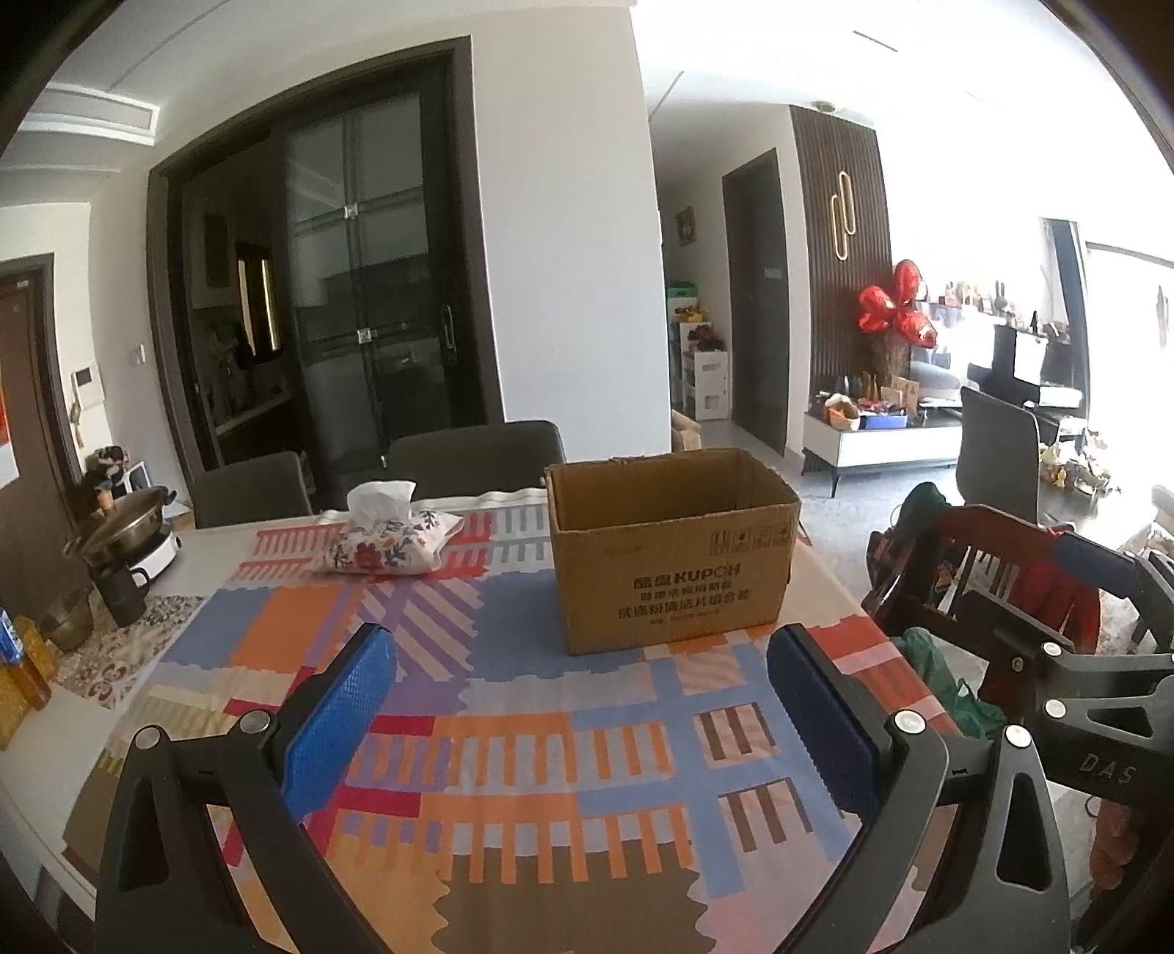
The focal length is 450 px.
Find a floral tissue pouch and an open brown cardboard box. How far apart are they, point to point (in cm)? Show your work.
Floral tissue pouch: pixel (389, 539), depth ≈ 57.6 cm
Open brown cardboard box: pixel (672, 547), depth ≈ 38.0 cm
Gap in the image plane ≈ 34.0 cm
Depth gap = 57.6 - 38.0 = 19.6 cm
Total distance = sqrt(gap in the image plane^2 + depth gap^2) = sqrt(34.0^2 + 19.6^2) = 39.2 cm
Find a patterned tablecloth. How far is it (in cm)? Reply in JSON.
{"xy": [514, 734], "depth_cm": 34.7}
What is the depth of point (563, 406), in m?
1.539
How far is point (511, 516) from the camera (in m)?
0.711
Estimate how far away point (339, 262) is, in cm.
132.2
